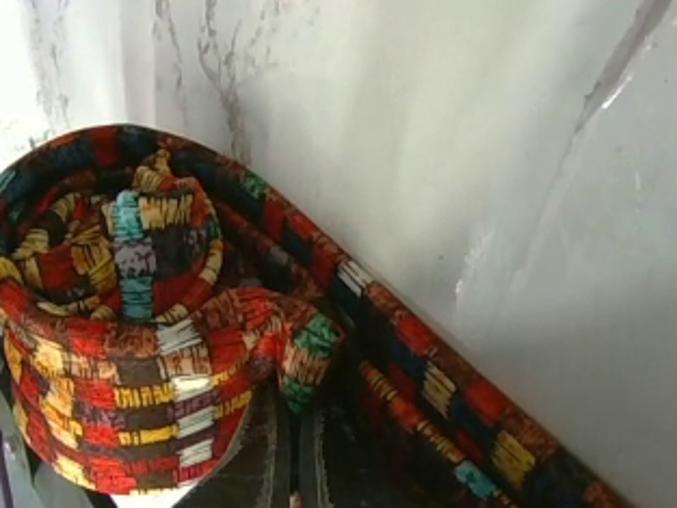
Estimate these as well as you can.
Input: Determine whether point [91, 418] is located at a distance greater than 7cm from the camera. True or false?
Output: true
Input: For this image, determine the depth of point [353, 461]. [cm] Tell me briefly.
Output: Looks like 10.5cm.
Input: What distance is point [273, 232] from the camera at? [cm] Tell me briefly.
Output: 14.4cm.
